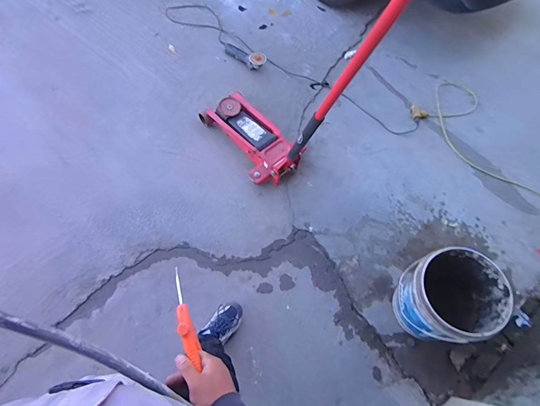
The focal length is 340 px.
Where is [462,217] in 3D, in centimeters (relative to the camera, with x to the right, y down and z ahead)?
(93.2, 7.2, 165.1)

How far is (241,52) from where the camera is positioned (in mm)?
1953

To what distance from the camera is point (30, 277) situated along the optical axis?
1.422 meters

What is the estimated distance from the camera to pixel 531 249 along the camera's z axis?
161.1 cm

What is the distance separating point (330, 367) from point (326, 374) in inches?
1.26

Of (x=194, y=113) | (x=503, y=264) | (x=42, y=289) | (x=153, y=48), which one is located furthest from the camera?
(x=153, y=48)

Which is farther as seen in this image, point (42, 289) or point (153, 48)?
point (153, 48)

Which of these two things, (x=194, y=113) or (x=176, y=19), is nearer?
(x=194, y=113)

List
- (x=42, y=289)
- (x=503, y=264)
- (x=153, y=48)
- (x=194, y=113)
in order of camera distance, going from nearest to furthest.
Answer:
(x=42, y=289) → (x=503, y=264) → (x=194, y=113) → (x=153, y=48)

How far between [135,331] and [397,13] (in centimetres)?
138.7

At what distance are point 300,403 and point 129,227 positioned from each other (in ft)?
3.365

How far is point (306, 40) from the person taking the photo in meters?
2.139

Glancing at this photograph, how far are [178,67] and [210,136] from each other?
51.8 cm

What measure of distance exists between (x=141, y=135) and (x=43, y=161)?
0.490 m

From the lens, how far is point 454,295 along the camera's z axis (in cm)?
143.3

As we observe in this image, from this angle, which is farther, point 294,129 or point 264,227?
point 294,129

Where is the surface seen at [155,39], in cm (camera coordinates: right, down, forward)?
(-69.7, -98.9, 206.6)

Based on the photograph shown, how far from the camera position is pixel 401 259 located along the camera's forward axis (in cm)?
153.8

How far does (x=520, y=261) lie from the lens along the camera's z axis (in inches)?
61.97

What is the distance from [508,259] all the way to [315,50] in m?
1.538

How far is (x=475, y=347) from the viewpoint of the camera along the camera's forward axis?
1.343m

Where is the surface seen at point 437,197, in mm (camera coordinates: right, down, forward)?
(834, -25, 1696)

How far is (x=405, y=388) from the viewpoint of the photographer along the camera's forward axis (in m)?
1.306
